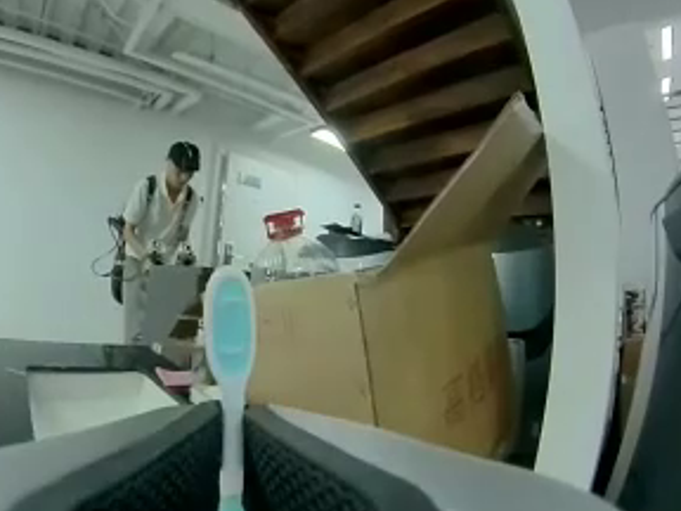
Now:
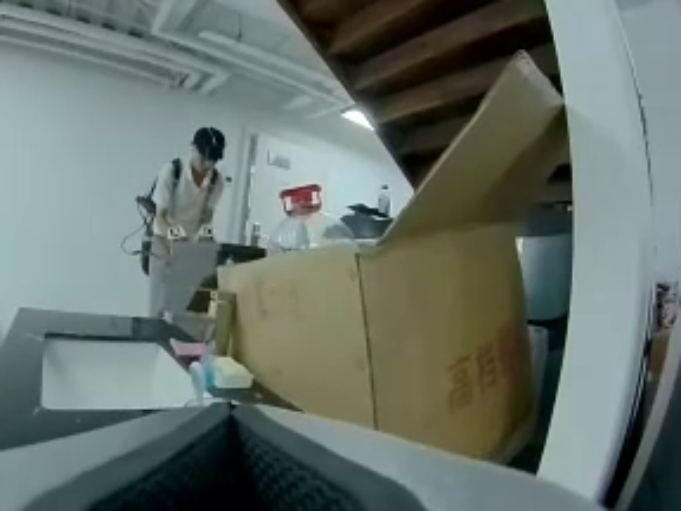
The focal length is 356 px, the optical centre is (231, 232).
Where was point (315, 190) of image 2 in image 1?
[298, 214]
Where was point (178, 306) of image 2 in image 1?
[160, 333]
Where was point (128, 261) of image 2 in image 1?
[99, 283]
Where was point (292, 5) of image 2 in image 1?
[264, 28]
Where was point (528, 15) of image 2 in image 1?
[496, 39]
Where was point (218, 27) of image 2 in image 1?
[190, 48]
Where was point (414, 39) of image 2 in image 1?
[384, 61]
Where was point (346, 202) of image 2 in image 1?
[321, 221]
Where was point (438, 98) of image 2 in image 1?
[407, 118]
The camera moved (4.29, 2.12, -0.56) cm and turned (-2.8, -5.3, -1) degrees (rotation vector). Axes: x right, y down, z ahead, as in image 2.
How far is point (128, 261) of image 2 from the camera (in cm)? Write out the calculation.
Match in image 1: (99, 283)
Lens distortion: small
Without the rotation = (99, 283) rotated by (2.8, 5.3, 1) degrees = (135, 262)
Shift in x = 135 - 128 = 7 px, too small to triangulate
Depth ~ 269.9 cm
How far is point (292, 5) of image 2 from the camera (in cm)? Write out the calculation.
Match in image 1: (264, 28)
Lens distortion: too large to triangulate
Depth ~ 181.3 cm
